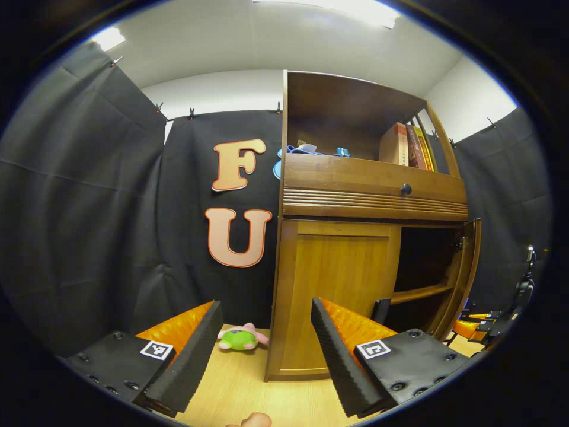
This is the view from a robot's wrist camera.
| the point at (154, 193) z distance from camera | 30.6 inches |
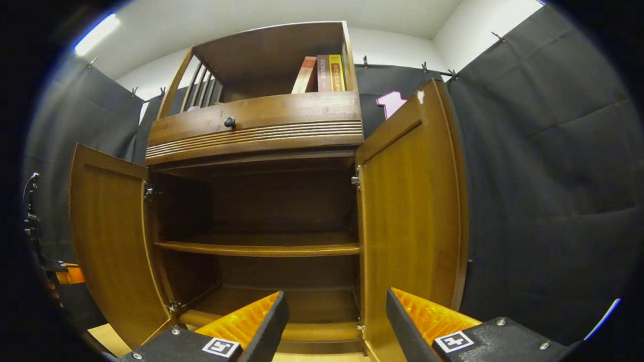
| the point at (179, 246) z distance from camera | 17.1 inches |
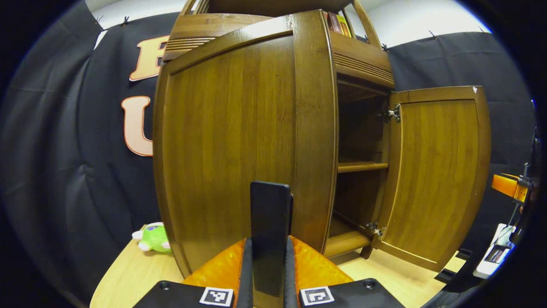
| the point at (120, 167) z distance from camera | 25.5 inches |
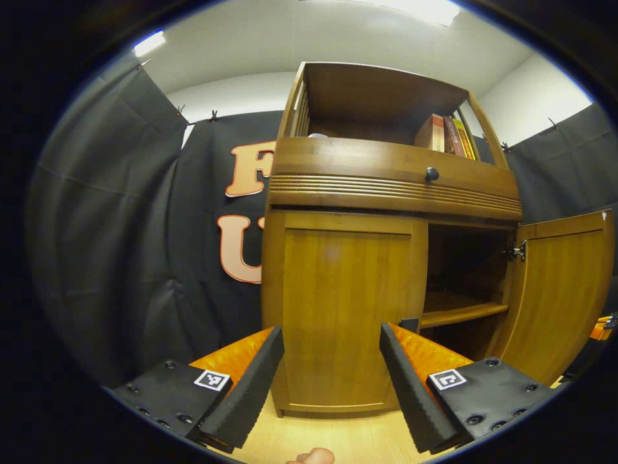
| the point at (420, 222) z distance from camera | 12.6 inches |
